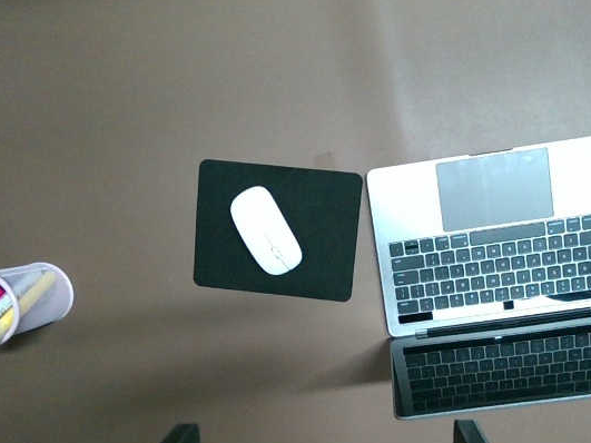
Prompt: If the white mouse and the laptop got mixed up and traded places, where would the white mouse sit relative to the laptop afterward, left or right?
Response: right

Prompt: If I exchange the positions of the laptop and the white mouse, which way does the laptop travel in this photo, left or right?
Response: left

